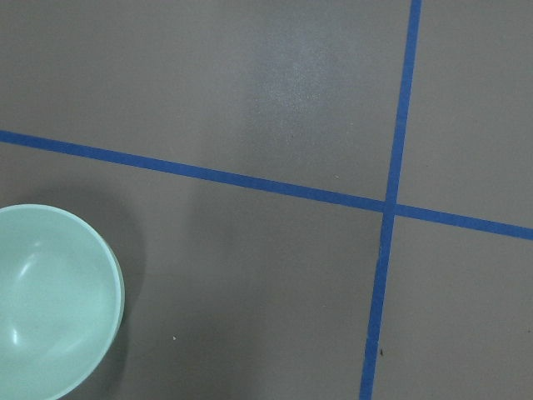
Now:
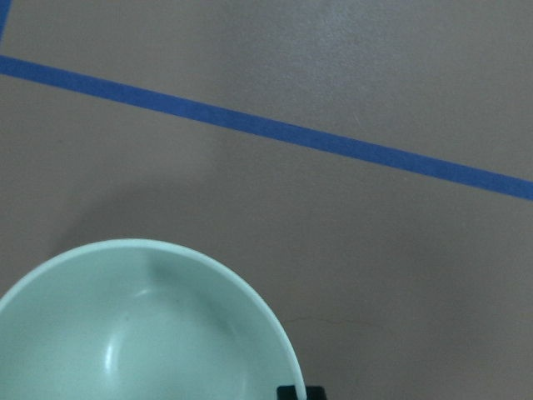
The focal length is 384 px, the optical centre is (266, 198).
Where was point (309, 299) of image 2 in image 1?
[138, 261]
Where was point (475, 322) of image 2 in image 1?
[245, 271]
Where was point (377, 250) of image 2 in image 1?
[182, 228]
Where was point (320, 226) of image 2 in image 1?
[145, 215]
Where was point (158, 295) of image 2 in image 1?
[37, 259]
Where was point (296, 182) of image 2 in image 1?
[130, 189]
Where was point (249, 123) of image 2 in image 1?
[101, 154]
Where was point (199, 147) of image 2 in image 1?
[70, 170]
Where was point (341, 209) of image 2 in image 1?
[158, 204]
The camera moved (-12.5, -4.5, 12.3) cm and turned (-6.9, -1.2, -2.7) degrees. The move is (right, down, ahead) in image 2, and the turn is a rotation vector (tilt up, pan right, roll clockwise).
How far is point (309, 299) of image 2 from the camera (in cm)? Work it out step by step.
Same point in image 1: (138, 261)
Lens distortion: small
Without the rotation = (138, 261) rotated by (6.9, 1.2, 2.7) degrees = (147, 208)
Disparity in x = 147 − 309 = -162 px
Pixels from centre = 147 − 266 = -119 px
Depth = (focal length × move right − pixels from centre × move ahead) / disparity = (384 × (-12.5) − (-119) × 12.3) / (-162) = (-4800 − (-1463.7)) / (-162) = -3336.3 / (-162) = 20.6 cm
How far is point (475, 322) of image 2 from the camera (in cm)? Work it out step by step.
Same point in image 1: (245, 271)
Lens distortion: small
Without the rotation = (245, 271) rotated by (6.9, 1.2, 2.7) degrees = (251, 223)
Disparity in x = 251 − 475 = -224 px
Pixels from centre = 251 − 266 = -15 px
Depth = (focal length × move right − pixels from centre × move ahead) / disparity = (384 × (-12.5) − (-15) × 12.3) / (-224) = (-4800 − (-184.5)) / (-224) = -4615.5 / (-224) = 20.6 cm
